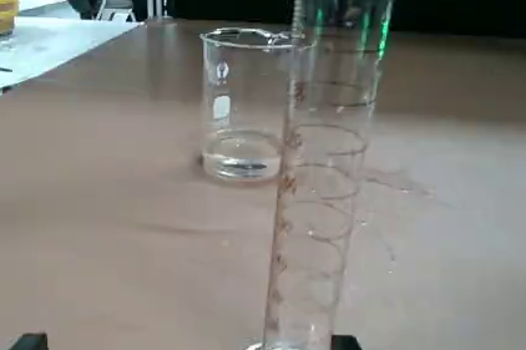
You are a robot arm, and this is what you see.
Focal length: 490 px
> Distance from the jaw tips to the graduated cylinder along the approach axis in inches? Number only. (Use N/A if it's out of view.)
0.9
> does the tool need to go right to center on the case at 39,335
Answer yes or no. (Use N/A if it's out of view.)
N/A
